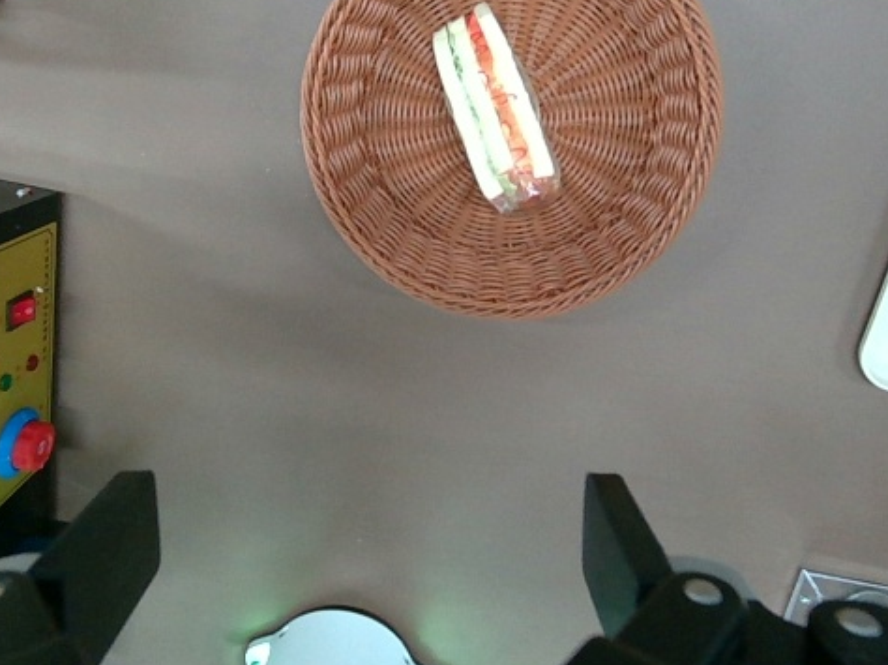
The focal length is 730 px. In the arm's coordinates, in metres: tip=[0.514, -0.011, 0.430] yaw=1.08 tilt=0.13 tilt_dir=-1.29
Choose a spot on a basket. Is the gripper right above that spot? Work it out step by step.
Basket: pixel (606, 27)
Where the gripper would land: (459, 183)
Gap right in the image ≈ 0.106 m
Gap up in the image ≈ 0.117 m
Image right, in the arm's axes = (cos(yaw), sin(yaw)) = (cos(1.08), sin(1.08)) = (0.471, 0.882)
Image up, in the arm's axes = (-sin(yaw), cos(yaw)) = (-0.882, 0.471)
Move = gap right · image right + gap up · image up = 0.106 · (0.471, 0.882) + 0.117 · (-0.882, 0.471) = (-0.053, 0.149) m
New position = tip + move = (0.514, -0.011) + (-0.053, 0.149) = (0.461, 0.138) m
Distance to move = √((-0.053)² + 0.149²) = 0.158 m
Lined up (within 0.02 m)? 0.158 ≥ 0.02, so no
